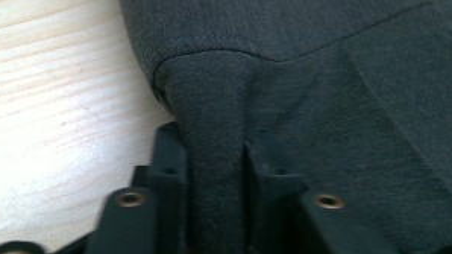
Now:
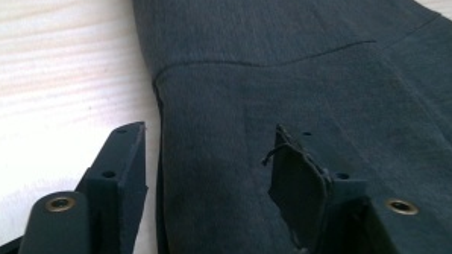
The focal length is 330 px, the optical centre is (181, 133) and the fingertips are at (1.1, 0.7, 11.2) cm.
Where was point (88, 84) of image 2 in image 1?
[61, 91]
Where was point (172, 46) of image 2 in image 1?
[167, 27]
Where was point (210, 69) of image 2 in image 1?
[226, 58]
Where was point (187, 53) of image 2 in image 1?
[191, 37]
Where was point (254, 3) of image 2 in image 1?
out of view
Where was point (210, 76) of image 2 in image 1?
[228, 68]
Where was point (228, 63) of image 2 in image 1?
[245, 52]
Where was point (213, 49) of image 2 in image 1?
[226, 30]
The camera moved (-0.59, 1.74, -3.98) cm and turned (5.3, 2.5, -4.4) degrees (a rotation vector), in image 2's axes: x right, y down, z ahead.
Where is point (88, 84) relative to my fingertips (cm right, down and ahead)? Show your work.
Match in image 1: (61, 91)
Lens distortion: small
With the camera's turn undone = (61, 91) rotated by (-5.3, -2.5, 4.4) degrees = (48, 112)
Parallax in x = 48 − 88 = -40 px
Pixels from centre = 48 − 181 = -133 px
Depth = (focal length × move right − pixels from centre × move ahead) ÷ parallax = (330 × (-0.59) − (-133) × (-3.98)) ÷ (-40) = (-194.7 − 529.34) ÷ (-40) = -724.04 ÷ (-40) = 18.1 cm
Right of the camera = (x − centre x) × depth ÷ focal length = (88 − 181) × 18.1 ÷ 330 = -5.1 cm
Down from the camera = (y − centre y) × depth ÷ focal length = (84 − 133) × 18.1 ÷ 330 = -2.7 cm
Offset = (right, down, depth) − fingertips = (-5.1, -2.7, 18.1) − (1.1, 0.7, 11.2) = (-6.2, -3.4, 6.9) cm
Would closing now pinch that exact spot? no
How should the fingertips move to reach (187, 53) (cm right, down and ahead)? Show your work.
Match in image 1: (191, 37)
Lens distortion: small
With the camera's turn undone = (191, 37) rotated by (-5.3, -2.5, 4.4) degrees = (183, 70)
Parallax in y = 70 − 53 = 17 px
Pixels from centre = 70 − 133 = -63 px
Depth = (focal length × move down − pixels from centre × move ahead) ÷ parallax = (330 × 1.74 − (-63) × (-3.98)) ÷ 17 = (574.2 − 250.74) ÷ 17 = 323.46 ÷ 17 = 19.0 cm
Right of the camera = (x − centre x) × depth ÷ focal length = (187 − 181) × 19.0 ÷ 330 = 0.3 cm
Down from the camera = (y − centre y) × depth ÷ focal length = (53 − 133) × 19.0 ÷ 330 = -4.6 cm
Offset = (right, down, depth) − fingertips = (0.3, -4.6, 19.0) − (1.1, 0.7, 11.2) = (-0.8, -5.3, 7.8) cm
Would closing now pinch that exact spot? no
